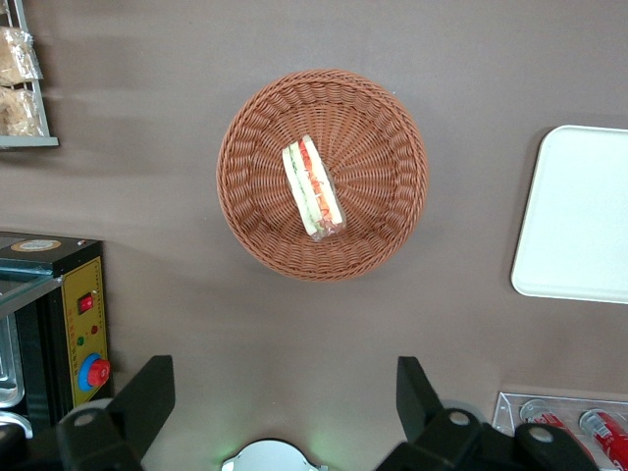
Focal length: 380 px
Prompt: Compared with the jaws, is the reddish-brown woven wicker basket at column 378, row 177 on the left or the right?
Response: right

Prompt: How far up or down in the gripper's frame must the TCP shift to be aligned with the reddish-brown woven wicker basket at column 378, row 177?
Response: 78 millimetres up

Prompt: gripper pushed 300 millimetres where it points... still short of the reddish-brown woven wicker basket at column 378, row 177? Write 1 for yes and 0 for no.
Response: 1

